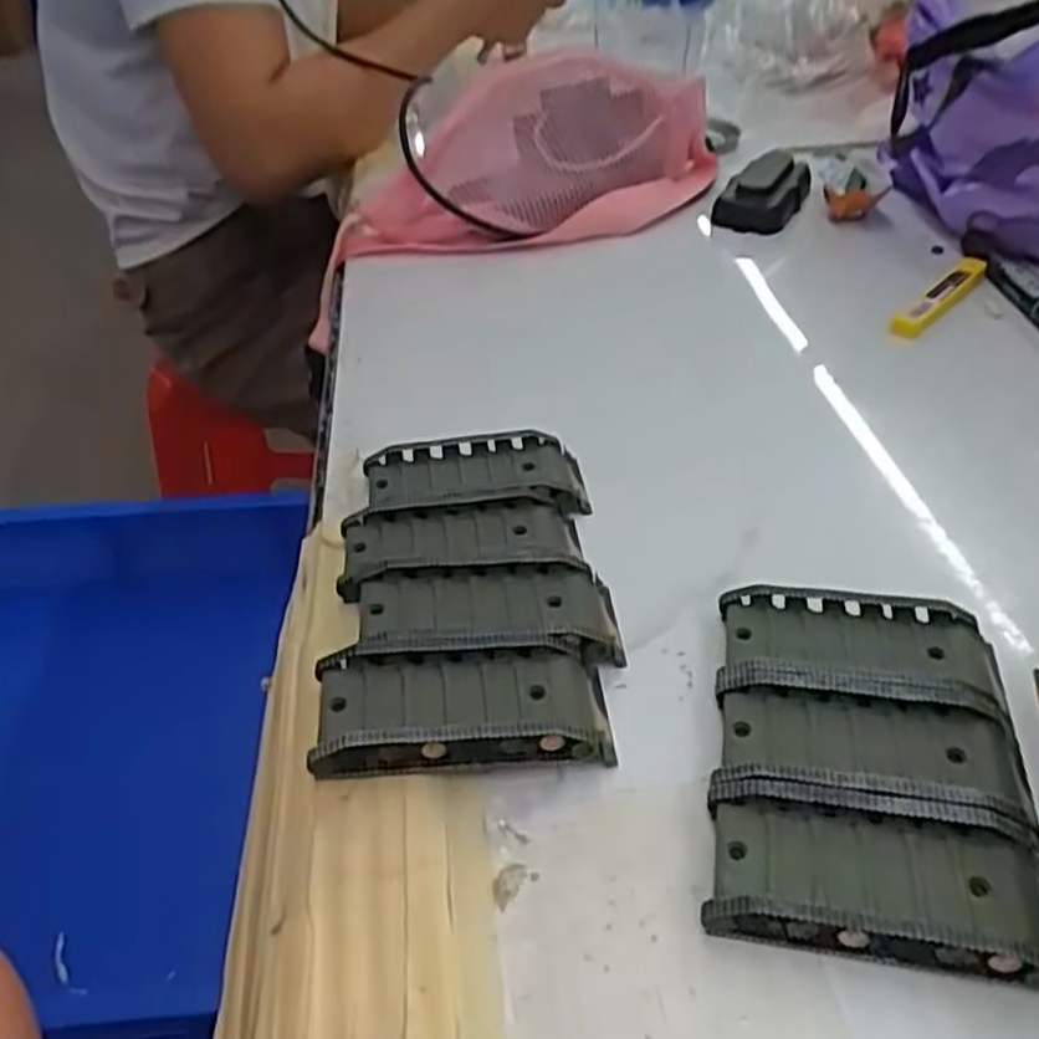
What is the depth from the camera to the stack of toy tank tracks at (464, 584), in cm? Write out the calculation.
Edge pixels: (464, 437), (466, 766)
Actual size parallel to the image plane ≈ 12.9 cm
Size in pixels = √((466 − 464)² + (766 − 437)²) = 329 px
Focal length ≈ 930 px
Distance from the camera = focal length × actual size / size in pixels = 930 × 12.9 / 329 = 36.5 cm
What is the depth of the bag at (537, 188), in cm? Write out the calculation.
Edge pixels: (333, 245), (705, 98)
Actual size parallel to the image plane ≈ 28.1 cm
Size in pixels = √((705 − 333)² + (245 − 98)²) = 400 px
Distance from the camera = focal length × actual size / size in pixels = 930 × 28.1 / 400 = 65.3 cm
